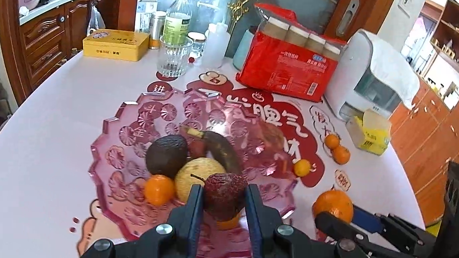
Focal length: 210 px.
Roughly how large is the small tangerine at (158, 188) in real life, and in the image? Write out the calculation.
Actual size ≈ 3.9 cm
Opposite edges: (157, 174), (161, 206)
Size in pixels = sqrt((161 - 157)^2 + (206 - 174)^2) = 32 px
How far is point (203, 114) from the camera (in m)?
0.355
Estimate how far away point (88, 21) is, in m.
1.276
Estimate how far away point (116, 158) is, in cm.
24.7
